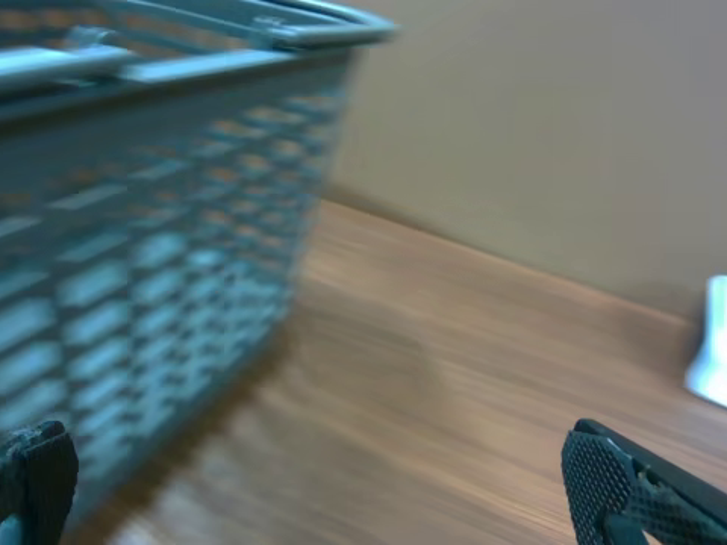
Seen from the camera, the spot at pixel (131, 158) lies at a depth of 17.8 centimeters.
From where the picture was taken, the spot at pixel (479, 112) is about 60.5 centimeters away.
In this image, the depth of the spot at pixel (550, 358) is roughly 52.0 centimeters.
